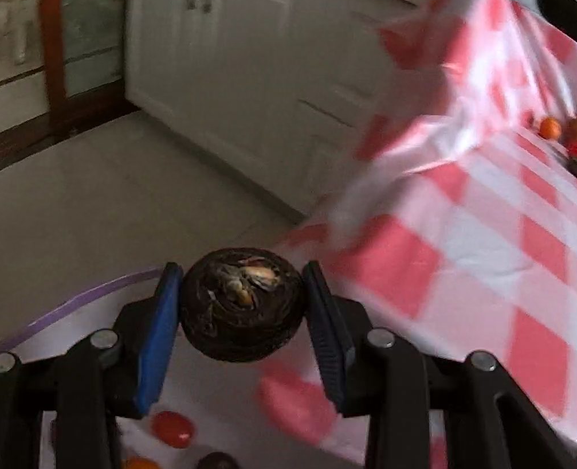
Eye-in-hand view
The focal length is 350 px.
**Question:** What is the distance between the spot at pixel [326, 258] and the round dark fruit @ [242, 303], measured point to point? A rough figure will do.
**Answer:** 91 mm

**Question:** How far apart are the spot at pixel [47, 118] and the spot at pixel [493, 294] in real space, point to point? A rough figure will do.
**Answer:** 1590 mm

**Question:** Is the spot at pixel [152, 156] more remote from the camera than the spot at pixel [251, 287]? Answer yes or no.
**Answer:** yes

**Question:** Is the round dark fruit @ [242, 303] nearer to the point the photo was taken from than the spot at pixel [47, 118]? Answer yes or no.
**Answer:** yes

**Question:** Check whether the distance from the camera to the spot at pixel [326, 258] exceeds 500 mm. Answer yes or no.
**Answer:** no

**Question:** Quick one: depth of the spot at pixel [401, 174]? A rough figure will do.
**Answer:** 235 mm

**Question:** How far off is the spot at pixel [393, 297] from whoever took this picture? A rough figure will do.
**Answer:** 161 mm

